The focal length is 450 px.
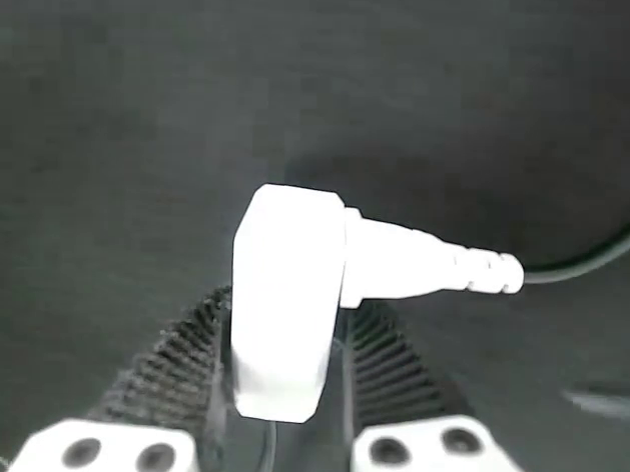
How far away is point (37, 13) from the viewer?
9.9 cm

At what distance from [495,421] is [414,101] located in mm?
111

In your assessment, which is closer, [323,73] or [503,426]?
[323,73]

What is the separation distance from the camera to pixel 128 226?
0.406 feet

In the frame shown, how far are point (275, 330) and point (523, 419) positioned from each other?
103 millimetres

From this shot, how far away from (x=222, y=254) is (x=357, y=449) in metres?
0.068

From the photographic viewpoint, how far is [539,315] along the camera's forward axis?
0.433ft

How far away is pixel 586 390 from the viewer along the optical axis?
0.476 feet

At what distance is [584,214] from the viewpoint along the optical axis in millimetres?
116

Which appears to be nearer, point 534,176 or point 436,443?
point 436,443

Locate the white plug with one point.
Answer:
[292, 247]

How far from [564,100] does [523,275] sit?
4.6cm

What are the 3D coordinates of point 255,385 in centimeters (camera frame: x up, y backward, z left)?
(-3.5, -10.7, 1.4)

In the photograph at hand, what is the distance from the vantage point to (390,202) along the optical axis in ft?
0.384

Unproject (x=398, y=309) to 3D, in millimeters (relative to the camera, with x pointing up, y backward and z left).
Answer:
(-21, -133, -24)

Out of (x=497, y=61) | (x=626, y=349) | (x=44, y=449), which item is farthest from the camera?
(x=626, y=349)

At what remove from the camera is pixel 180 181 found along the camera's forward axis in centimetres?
11.7

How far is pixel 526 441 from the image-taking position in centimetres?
15.7
